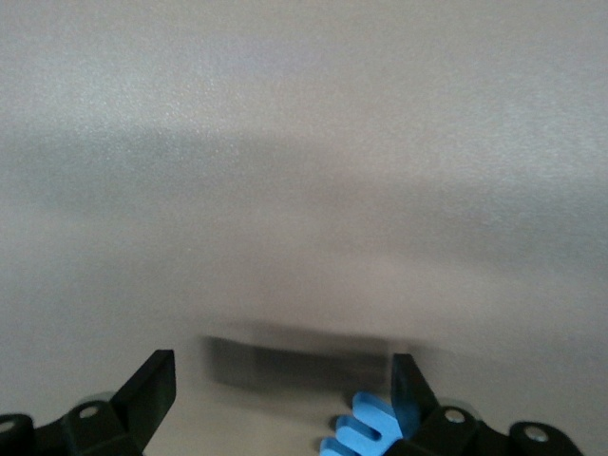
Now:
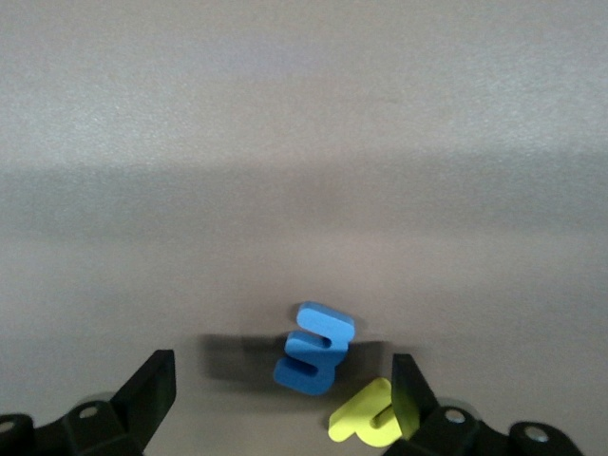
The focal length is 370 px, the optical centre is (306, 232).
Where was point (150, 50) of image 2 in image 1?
[257, 138]
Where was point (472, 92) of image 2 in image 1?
[561, 231]
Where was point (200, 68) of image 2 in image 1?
[303, 163]
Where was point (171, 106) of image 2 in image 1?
[267, 192]
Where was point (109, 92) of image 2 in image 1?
[210, 169]
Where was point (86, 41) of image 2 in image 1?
[198, 119]
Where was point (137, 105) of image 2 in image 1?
[234, 185]
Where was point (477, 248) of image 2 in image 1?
[536, 373]
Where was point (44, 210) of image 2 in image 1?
[125, 263]
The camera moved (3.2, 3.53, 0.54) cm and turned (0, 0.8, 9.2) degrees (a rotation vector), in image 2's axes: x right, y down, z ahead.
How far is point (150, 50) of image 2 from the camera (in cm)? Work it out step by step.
In image 1: (257, 138)
Lens distortion: small
Corrected for the turn = (257, 138) rotated by (0, -0.8, -9.2) degrees = (237, 147)
Shift in y = 147 - 50 = 97 px
Pixels from centre = 147 - 232 = -85 px
Depth = (focal length * move down - pixels from centre * move ahead) / shift = (370 * 3.53 - (-85) * 0.54) / 97 = (1306.1 - (-45.9)) / 97 = 1352 / 97 = 13.9 cm
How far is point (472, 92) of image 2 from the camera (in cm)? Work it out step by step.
In image 1: (561, 231)
Lens distortion: small
Corrected for the turn = (561, 231) rotated by (0, -0.8, -9.2) degrees = (550, 191)
Shift in y = 191 - 92 = 99 px
Pixels from centre = 191 - 232 = -41 px
Depth = (focal length * move down - pixels from centre * move ahead) / shift = (370 * 3.53 - (-41) * 0.54) / 99 = (1306.1 - (-22.14)) / 99 = 1328.24 / 99 = 13.4 cm
